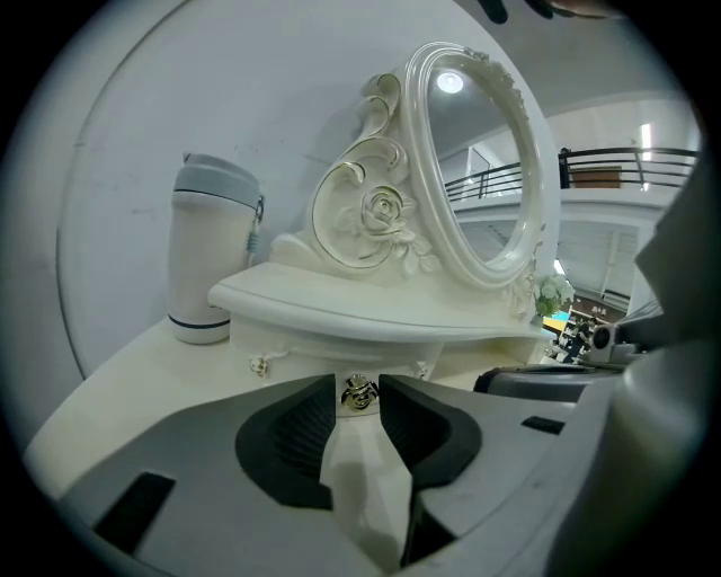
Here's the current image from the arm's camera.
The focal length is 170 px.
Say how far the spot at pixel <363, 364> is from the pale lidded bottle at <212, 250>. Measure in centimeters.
Roughly 16.3 cm.
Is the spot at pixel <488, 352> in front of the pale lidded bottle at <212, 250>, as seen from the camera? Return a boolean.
false
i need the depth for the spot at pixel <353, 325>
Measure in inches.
It's about 3.4 in away.
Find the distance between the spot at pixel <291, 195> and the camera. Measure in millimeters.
Estimated at 220 mm.
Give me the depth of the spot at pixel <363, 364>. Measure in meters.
Close to 0.108 m.
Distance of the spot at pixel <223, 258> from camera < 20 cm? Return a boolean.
true
